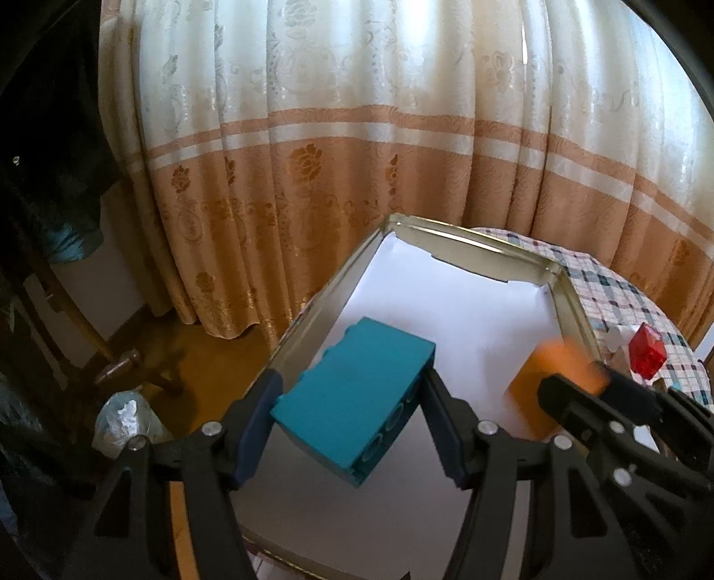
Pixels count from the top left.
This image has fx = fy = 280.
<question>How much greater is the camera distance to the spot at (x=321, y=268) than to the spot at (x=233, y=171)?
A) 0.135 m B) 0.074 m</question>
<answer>A</answer>
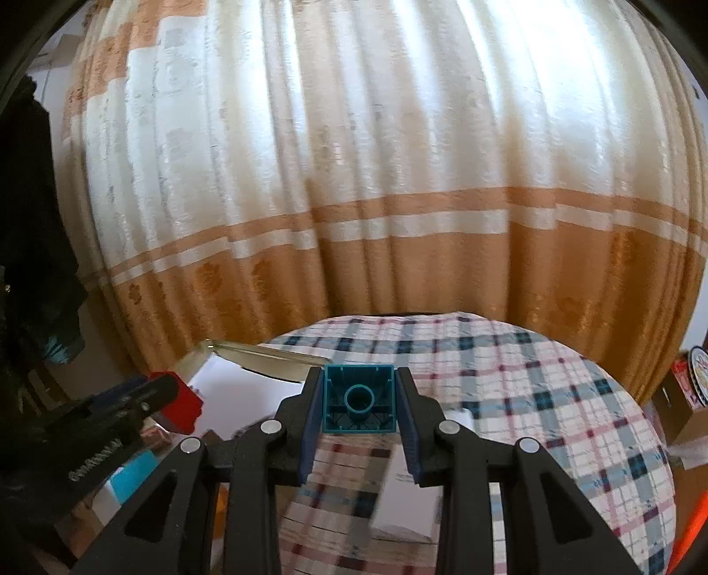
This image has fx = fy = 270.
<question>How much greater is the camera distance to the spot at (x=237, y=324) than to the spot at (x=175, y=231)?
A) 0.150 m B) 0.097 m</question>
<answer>A</answer>
